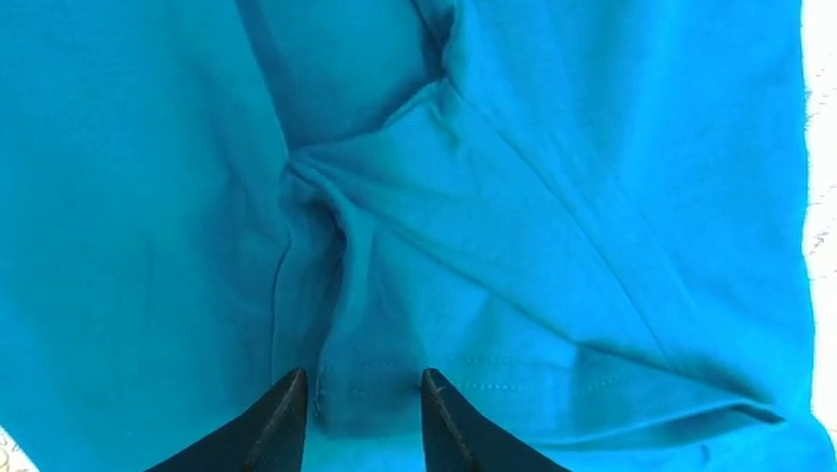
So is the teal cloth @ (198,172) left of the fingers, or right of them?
Easy: left.
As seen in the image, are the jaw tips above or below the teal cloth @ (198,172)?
In the image, the jaw tips are below the teal cloth @ (198,172).
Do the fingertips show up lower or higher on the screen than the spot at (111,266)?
The fingertips are lower in the frame.
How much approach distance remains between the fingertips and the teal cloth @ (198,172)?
Something like 2.2 cm.
